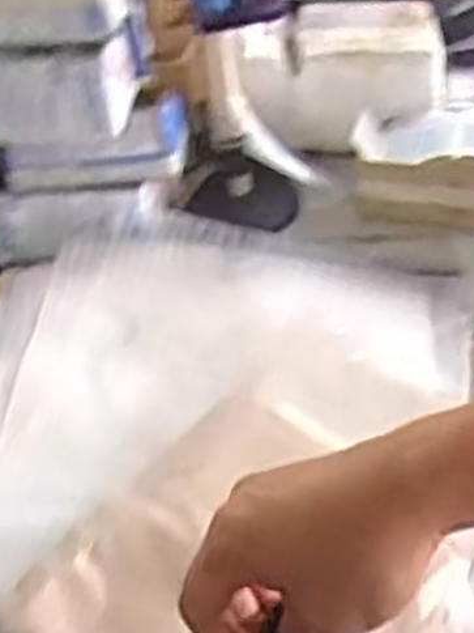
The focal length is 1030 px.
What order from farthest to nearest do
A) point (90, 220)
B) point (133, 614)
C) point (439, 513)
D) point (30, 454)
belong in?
point (90, 220) → point (30, 454) → point (133, 614) → point (439, 513)

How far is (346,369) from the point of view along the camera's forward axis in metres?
0.828

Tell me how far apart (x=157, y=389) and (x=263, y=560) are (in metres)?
0.411

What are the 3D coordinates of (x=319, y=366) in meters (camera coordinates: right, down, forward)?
(0.067, 0.040, 0.828)

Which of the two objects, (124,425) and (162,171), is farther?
(162,171)

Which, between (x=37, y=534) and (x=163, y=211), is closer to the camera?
(x=37, y=534)

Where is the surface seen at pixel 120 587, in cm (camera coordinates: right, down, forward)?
(-7.4, 17.4, 68.1)

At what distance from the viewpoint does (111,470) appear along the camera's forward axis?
2.505 ft

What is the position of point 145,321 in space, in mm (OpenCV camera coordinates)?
(-76, 3, 871)

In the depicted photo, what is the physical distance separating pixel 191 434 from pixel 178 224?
24.0cm

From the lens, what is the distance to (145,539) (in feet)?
2.304

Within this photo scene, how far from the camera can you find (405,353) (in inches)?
33.77

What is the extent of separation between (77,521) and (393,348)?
0.974 feet

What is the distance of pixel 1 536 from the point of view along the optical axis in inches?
28.58

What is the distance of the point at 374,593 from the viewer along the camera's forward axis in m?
0.404

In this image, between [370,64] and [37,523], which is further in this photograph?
[370,64]

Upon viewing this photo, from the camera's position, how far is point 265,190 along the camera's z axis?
3.259ft

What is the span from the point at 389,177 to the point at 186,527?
1.333 feet

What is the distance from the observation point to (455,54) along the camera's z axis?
119.9cm

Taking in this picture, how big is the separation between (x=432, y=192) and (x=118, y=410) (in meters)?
0.360

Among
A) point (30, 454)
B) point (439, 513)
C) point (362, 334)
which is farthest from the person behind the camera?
point (362, 334)

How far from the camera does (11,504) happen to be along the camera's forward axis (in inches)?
29.24

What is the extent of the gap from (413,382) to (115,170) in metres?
0.324
